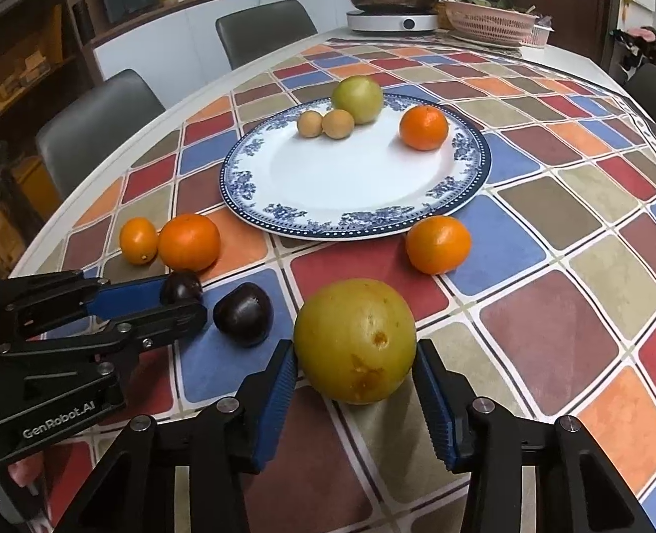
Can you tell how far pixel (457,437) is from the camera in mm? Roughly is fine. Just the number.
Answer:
65
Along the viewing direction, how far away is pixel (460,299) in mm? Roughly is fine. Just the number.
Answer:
149
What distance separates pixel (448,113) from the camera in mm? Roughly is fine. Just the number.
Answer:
251
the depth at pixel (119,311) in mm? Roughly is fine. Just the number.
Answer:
144
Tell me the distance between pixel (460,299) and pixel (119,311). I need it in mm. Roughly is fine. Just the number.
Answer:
187
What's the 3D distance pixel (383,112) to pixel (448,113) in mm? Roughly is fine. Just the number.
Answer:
66
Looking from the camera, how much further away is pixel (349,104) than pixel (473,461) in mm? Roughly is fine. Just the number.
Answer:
189
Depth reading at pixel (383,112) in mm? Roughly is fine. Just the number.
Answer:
280
